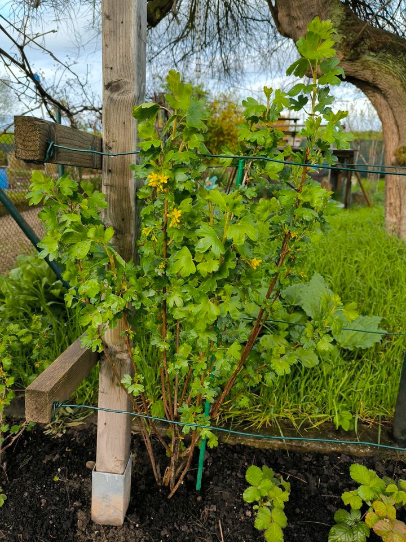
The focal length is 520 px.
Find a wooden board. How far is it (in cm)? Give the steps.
Location: (60, 135)
Opposite edges: (14, 133), (127, 149)
Apparent size = √((127 - 14)² + (149 - 133)²) = 114 px
True size ≈ 23.8 cm
Distance from the camera = focal length × true size / apparent size = 520 × 23.8 / 114 = 108.6 cm
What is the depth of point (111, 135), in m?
1.197
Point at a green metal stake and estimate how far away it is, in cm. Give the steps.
Location: (207, 404)
Opposite edges: (196, 490), (241, 158)
Apparent size = √((241 - 196)² + (490 - 158)²) = 335 px
True size ≈ 91.4 cm
Distance from the camera = focal length × true size / apparent size = 520 × 91.4 / 335 = 141.9 cm
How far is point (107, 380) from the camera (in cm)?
136.5
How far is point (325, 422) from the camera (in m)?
1.812
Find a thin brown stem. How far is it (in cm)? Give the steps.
Location: (138, 419)
Opposite edges: (102, 341), (160, 483)
Apparent size = √((160 - 102)² + (483 - 341)²) = 153 px
True size ≈ 43.4 cm
Distance from the camera = focal length × true size / apparent size = 520 × 43.4 / 153 = 147.5 cm
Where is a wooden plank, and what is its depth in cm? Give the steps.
Location: (58, 382)
Opposite edges: (26, 419), (87, 349)
Apparent size = √((87 - 26)² + (419 - 349)²) = 93 px
True size ≈ 21.4 cm
Distance from the camera = focal length × true size / apparent size = 520 × 21.4 / 93 = 119.7 cm
